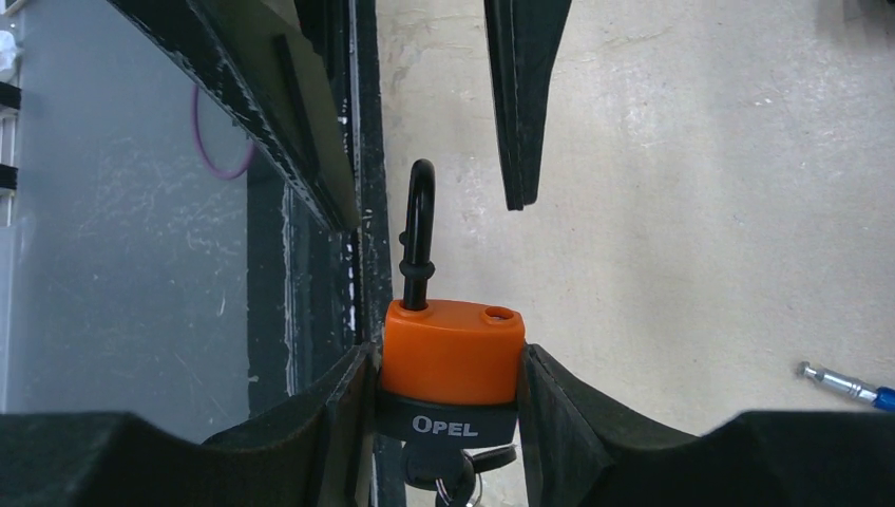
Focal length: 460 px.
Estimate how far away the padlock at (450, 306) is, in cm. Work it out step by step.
True size ~ 3.8 cm
Edge pixels: (397, 300), (520, 315)
Apparent size = sqrt((520 - 397)**2 + (315 - 300)**2) = 124 px
Distance from the camera = focal length * true size / apparent size = 460 * 3.8 / 124 = 14.1 cm
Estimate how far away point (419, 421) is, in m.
0.14
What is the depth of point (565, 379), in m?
0.11
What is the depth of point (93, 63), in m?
0.54
